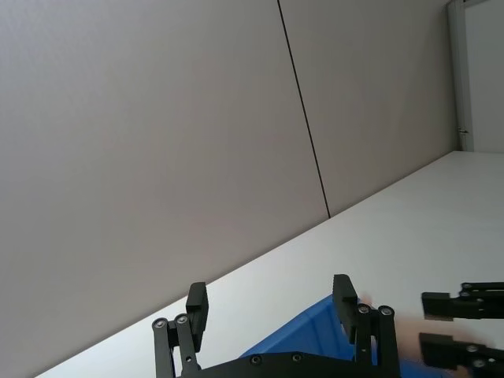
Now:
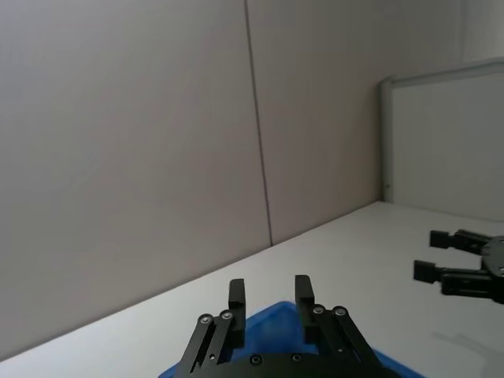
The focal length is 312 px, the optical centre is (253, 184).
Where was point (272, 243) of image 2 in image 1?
[329, 214]
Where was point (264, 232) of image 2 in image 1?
[319, 204]
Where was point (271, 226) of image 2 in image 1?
[326, 197]
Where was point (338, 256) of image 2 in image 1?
[406, 224]
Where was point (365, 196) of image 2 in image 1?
[438, 146]
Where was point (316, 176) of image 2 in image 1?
[374, 133]
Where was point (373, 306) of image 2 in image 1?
[453, 287]
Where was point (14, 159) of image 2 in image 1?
[52, 168]
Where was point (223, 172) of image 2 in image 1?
[265, 147]
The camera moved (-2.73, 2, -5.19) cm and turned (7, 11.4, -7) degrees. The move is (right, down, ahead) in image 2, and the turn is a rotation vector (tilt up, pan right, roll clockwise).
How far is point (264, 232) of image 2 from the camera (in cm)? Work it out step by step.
In image 1: (319, 204)
Lens distortion: small
Corrected for the turn = (319, 204) rotated by (-7, -11.4, 7) degrees = (251, 246)
Shift in y = 246 - 232 = 14 px
Pixels from centre = 246 - 184 = 62 px
Depth = (focal length * move down - pixels from centre * move ahead) / shift = (312 * 2 - 62 * (-5.19)) / 14 = (624 - (-321.78)) / 14 = 945.78 / 14 = 67.6 cm
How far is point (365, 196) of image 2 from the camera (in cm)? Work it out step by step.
In image 1: (438, 146)
Lens distortion: small
Corrected for the turn = (438, 146) rotated by (-7, -11.4, 7) degrees = (362, 203)
Shift in y = 203 - 196 = 7 px, too small to triangulate
Estimated depth ~ 91.2 cm
